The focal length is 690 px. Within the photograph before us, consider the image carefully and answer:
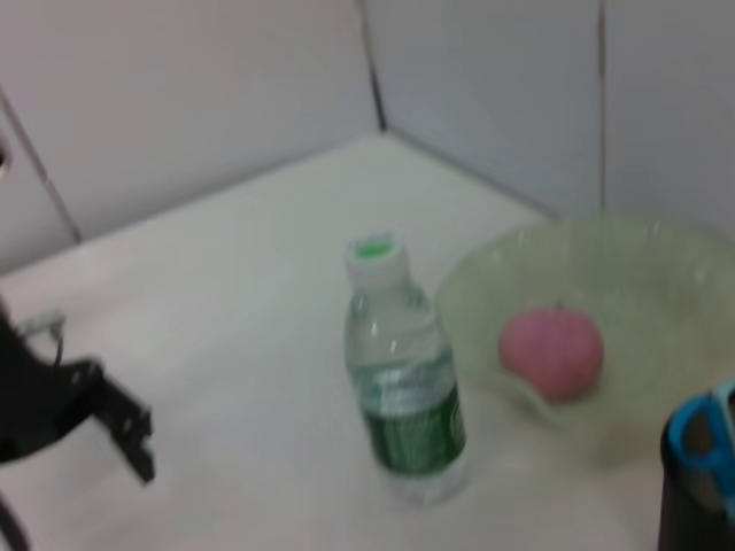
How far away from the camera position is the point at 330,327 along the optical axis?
1.940 ft

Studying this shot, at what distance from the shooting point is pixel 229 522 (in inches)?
17.56

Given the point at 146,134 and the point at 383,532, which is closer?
the point at 383,532

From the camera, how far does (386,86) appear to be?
866 millimetres

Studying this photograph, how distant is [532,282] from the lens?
554mm

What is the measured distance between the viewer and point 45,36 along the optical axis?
71.6 centimetres

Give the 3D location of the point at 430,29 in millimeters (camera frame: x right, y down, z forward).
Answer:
(56, -255, 718)

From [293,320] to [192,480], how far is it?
17.2 cm

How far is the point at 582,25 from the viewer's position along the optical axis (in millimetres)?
527

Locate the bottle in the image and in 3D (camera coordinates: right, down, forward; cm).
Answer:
[404, 392], at (1.6, 6.2, 37.2)

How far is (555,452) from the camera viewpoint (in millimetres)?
443

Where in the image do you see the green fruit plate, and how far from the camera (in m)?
(666, 277), 0.515 m

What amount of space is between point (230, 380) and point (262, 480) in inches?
4.46

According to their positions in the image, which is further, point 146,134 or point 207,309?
point 146,134

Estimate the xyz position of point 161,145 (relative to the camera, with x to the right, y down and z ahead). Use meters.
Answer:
(-0.251, -0.155, 0.821)

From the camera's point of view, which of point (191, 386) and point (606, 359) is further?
point (191, 386)

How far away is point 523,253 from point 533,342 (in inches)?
4.97

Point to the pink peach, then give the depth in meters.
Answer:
(551, 350), 0.445 meters

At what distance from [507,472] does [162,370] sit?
1.000 feet

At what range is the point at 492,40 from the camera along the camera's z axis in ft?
2.083
